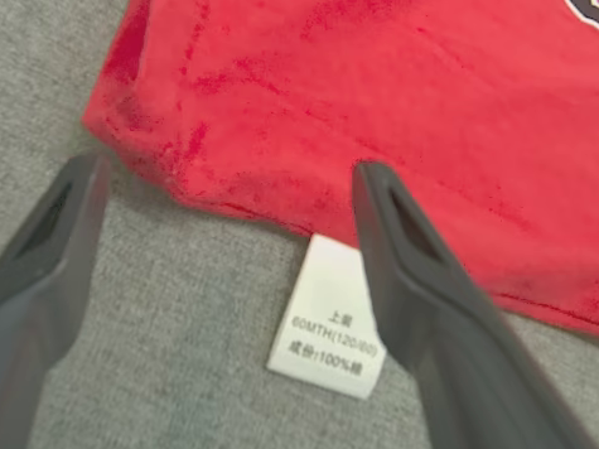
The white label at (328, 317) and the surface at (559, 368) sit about 7.0 centimeters from each other.
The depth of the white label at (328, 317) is 13.6 centimeters.
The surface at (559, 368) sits 17.0 centimeters from the camera.
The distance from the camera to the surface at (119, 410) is 11.9 centimeters.
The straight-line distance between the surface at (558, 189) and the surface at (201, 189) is 10.9 centimeters.
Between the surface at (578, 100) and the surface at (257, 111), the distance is 11.3 centimeters.
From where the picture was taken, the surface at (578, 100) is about 19.9 centimeters away.
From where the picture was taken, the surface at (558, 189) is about 18.4 centimeters away.
